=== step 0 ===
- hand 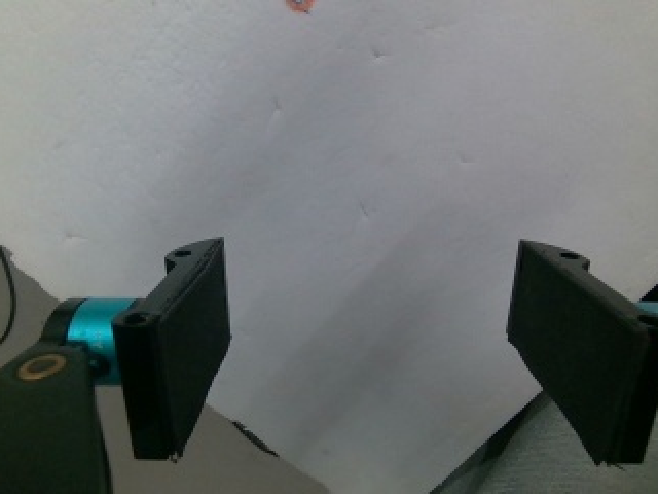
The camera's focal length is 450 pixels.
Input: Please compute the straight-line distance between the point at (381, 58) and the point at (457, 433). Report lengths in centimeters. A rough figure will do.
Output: 13 cm.
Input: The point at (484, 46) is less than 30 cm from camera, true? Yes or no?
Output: Yes.
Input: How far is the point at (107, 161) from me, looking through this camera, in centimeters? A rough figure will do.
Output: 15 cm.
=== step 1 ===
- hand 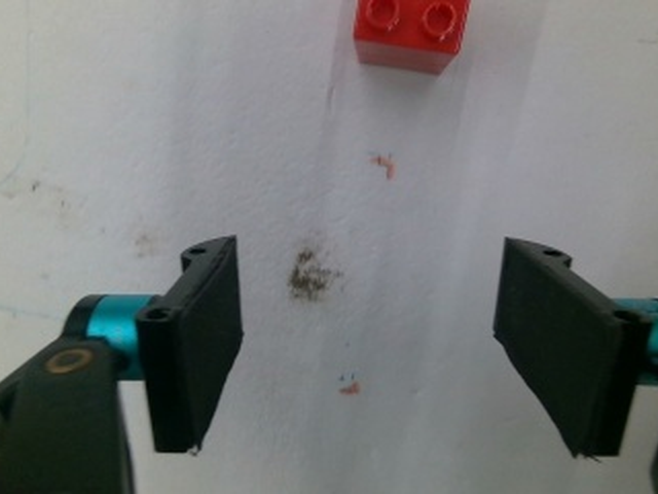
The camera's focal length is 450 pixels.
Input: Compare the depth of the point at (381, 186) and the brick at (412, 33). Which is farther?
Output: The point at (381, 186).
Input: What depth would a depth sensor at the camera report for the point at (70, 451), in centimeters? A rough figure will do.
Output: 5 cm.
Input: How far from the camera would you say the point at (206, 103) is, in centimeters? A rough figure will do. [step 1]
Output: 18 cm.
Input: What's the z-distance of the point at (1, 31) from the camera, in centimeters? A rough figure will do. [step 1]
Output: 18 cm.
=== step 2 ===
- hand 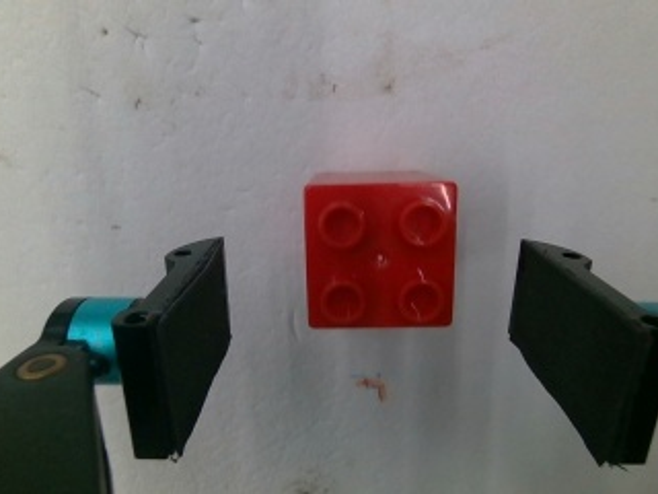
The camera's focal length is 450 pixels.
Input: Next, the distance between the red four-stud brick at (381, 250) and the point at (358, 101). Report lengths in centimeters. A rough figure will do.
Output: 5 cm.
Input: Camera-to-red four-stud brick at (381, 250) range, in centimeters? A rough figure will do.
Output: 9 cm.
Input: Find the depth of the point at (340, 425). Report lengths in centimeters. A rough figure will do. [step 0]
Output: 16 cm.
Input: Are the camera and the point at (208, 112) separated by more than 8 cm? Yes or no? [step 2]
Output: Yes.
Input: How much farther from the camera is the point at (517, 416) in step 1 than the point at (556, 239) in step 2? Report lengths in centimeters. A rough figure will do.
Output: 6 cm.
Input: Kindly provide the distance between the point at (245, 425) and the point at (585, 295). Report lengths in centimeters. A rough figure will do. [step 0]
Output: 12 cm.
